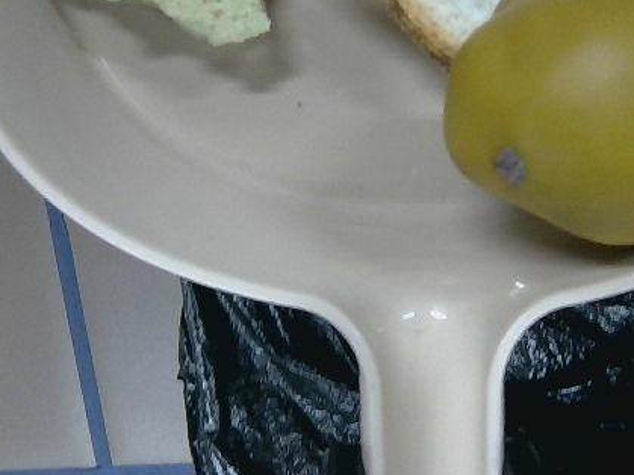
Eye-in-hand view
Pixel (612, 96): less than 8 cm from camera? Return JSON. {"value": false}
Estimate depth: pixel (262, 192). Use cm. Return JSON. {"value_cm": 20.6}
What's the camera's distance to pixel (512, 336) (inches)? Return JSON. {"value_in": 5.5}
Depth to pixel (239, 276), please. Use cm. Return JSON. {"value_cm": 15.1}
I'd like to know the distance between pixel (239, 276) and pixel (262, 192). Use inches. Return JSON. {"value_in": 2.3}
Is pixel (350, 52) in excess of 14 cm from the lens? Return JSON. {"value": true}
